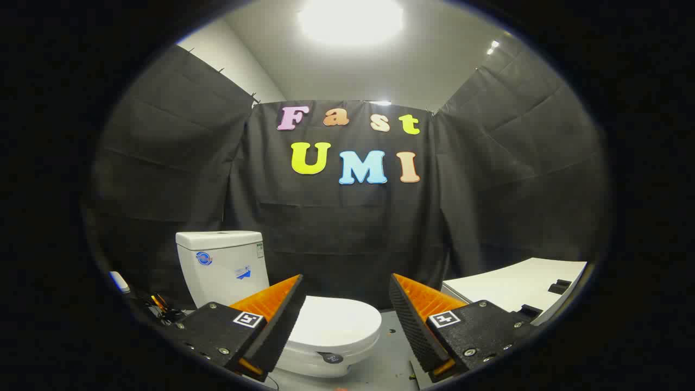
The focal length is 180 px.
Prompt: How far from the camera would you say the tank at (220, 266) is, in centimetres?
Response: approx. 38.7 cm

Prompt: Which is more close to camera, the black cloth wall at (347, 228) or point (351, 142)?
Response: the black cloth wall at (347, 228)

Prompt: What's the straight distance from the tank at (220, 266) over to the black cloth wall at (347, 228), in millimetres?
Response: approx. 910 mm

